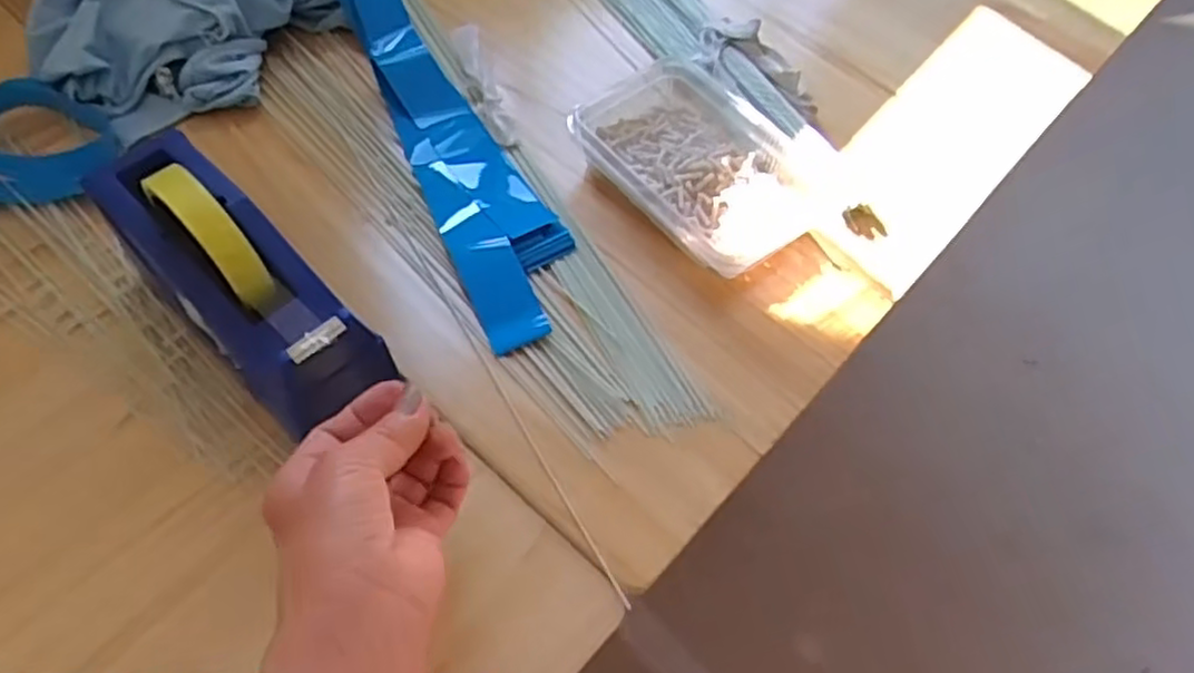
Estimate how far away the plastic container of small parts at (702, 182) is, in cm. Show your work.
Opposite edges: (599, 97), (805, 234)
Physical size ~ 18.3 cm
Apparent size = sqrt((805 - 599)**2 + (234 - 97)**2) = 247 px
Focal length ~ 780 px
Distance from the camera = focal length * physical size / apparent size = 780 * 18.3 / 247 = 57.8 cm
